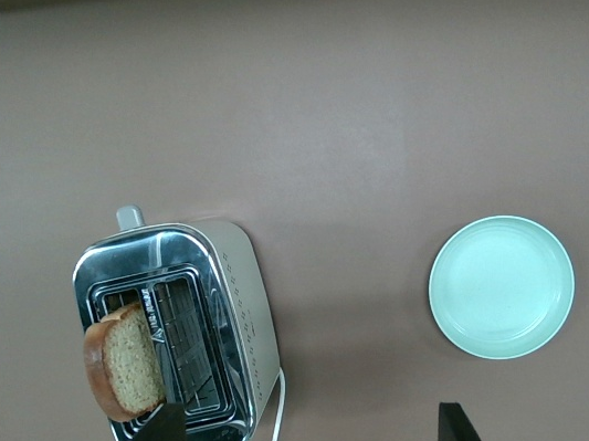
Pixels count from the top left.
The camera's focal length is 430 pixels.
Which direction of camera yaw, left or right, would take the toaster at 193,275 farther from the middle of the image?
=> Right.
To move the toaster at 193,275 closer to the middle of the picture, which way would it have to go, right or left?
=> Right.
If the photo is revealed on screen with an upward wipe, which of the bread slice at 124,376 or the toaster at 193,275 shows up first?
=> The bread slice.
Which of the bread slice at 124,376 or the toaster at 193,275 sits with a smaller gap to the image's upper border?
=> The toaster.
